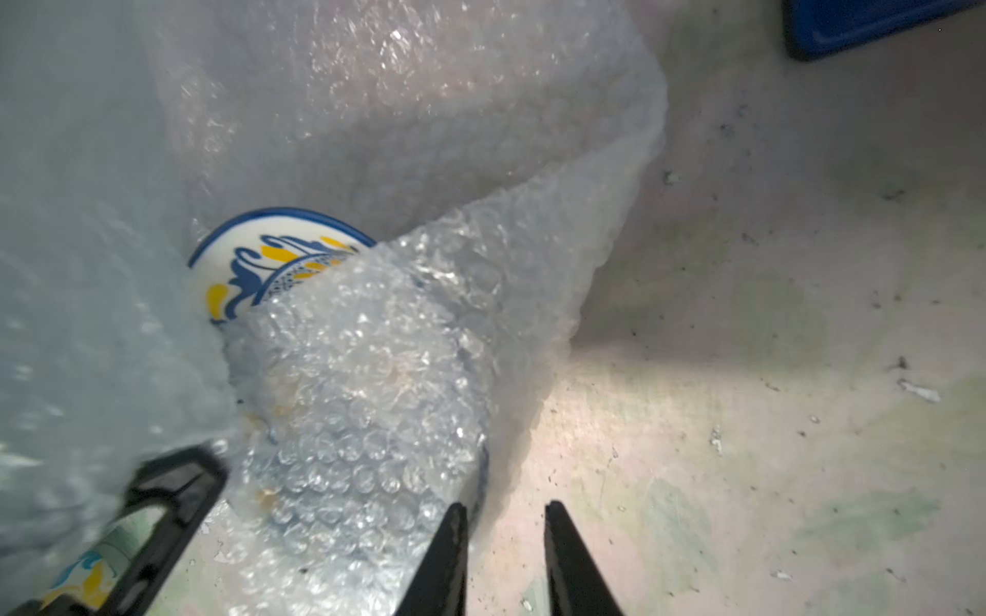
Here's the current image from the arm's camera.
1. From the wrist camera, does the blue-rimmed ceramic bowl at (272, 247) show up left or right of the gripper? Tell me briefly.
Left, as far as I can tell.
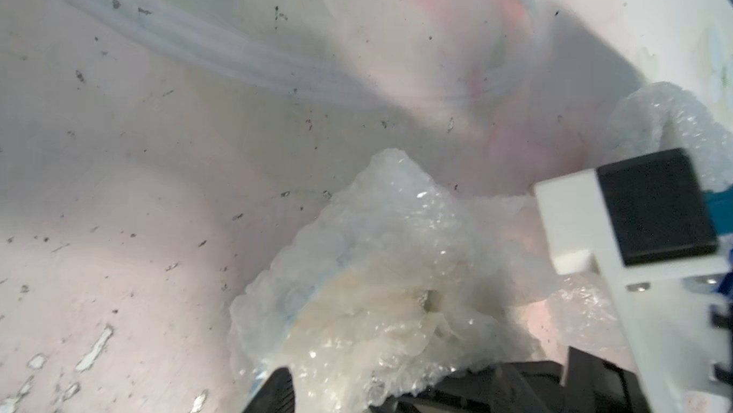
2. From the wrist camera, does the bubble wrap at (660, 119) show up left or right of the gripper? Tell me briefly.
Right, as far as I can tell.
